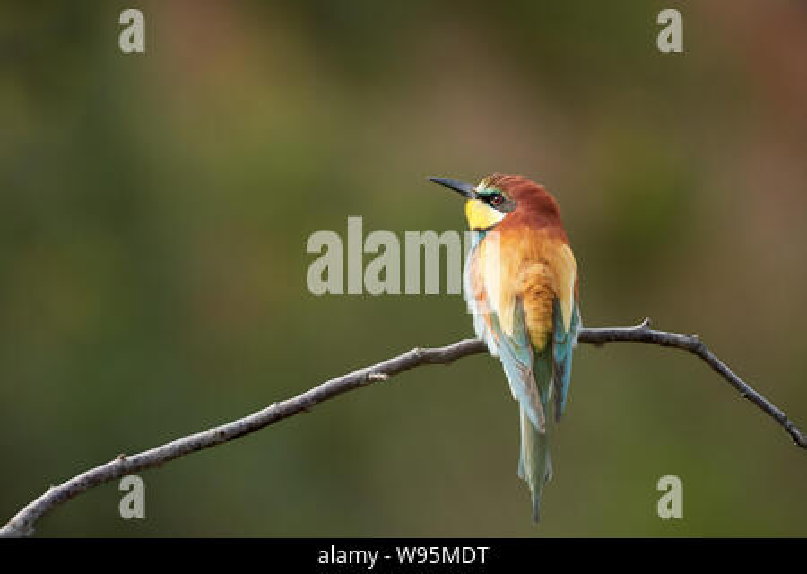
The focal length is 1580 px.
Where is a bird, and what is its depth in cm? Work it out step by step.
Location: (522, 304)
Opposite edges: (504, 174), (537, 519)
Apparent span = sqrt((537 - 504)^2 + (519 - 174)^2) = 347 px
Physical span ≈ 22.5 cm
Distance = focal length * physical span / apparent span = 1580 * 22.5 / 347 = 102.4 cm
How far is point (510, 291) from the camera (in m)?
1.029
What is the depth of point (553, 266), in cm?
102.8
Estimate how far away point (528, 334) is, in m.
1.017
